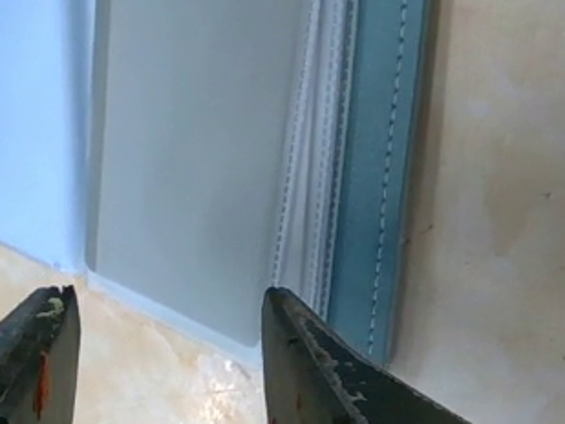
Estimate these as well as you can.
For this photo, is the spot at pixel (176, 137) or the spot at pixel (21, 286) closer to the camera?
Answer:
The spot at pixel (176, 137)
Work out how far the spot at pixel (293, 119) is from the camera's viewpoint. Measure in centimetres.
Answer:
15.8 cm
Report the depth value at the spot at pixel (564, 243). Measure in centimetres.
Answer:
14.1 cm
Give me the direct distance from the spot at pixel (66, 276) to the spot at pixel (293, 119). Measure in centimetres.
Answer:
9.9 cm
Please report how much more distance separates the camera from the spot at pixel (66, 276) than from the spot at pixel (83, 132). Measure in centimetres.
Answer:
3.1 cm
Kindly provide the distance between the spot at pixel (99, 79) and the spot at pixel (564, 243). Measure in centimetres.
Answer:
10.8 cm
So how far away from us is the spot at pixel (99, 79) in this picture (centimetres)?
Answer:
18.5 cm
